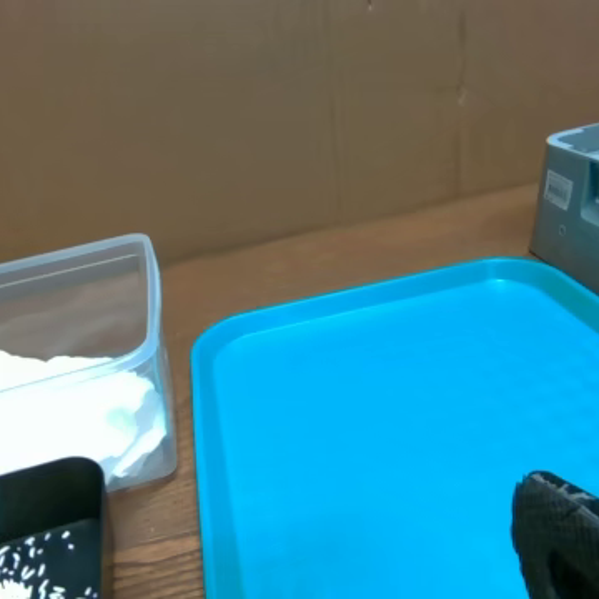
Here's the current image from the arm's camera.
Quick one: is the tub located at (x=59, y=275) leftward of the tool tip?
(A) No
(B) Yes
B
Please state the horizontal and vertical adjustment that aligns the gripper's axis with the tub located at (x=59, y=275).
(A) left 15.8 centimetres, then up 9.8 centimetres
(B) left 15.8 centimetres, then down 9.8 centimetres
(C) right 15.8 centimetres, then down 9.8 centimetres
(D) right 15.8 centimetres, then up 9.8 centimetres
B
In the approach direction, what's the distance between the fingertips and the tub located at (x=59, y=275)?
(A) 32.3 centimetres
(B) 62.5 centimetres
A
